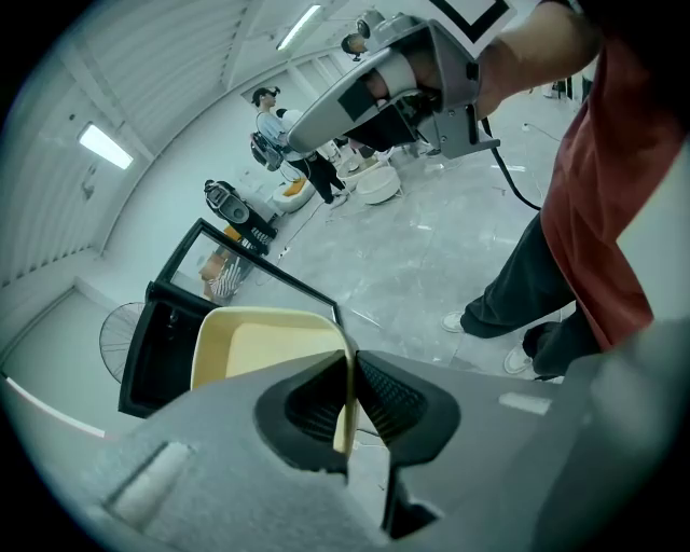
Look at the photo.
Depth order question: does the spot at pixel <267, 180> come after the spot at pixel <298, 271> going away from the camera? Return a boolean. true
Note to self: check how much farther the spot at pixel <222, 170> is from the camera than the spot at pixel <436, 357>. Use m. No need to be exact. 1.4
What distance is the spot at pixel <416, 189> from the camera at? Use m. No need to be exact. 1.4
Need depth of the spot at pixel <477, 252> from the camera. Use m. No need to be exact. 0.9
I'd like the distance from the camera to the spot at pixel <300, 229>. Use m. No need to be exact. 2.3
